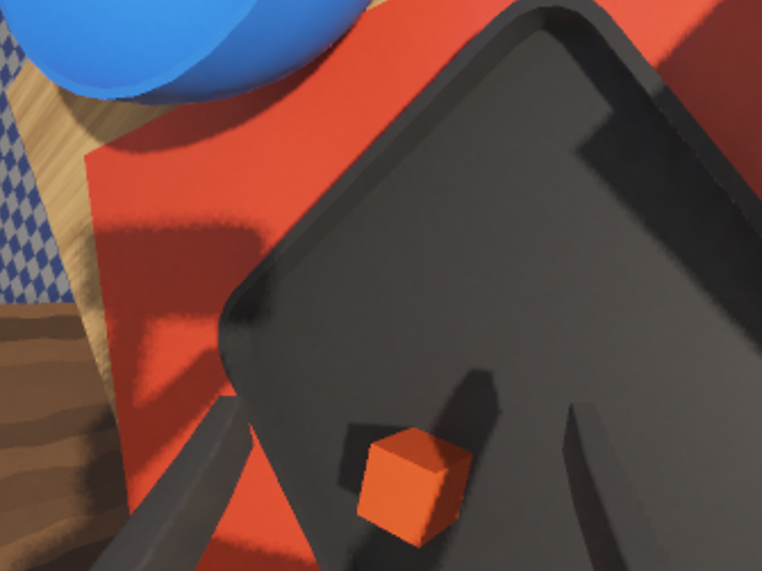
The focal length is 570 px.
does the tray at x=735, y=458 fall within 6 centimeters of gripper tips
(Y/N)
N
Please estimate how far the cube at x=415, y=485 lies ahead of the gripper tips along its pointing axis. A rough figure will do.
2 centimeters
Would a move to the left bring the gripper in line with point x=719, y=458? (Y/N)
N
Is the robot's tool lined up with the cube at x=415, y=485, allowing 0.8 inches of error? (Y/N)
N
